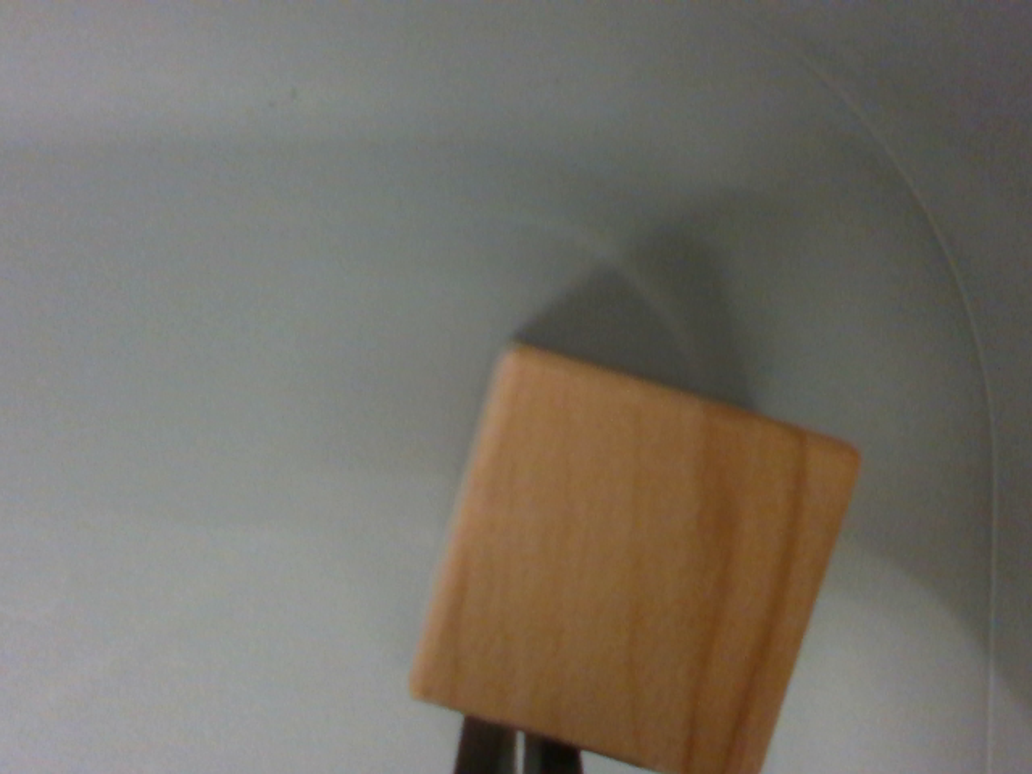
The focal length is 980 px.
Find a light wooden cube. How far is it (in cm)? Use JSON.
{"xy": [647, 528], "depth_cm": 12.2}
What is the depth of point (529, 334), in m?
0.153
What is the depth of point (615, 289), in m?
0.153
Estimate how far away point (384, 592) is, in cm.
15.8
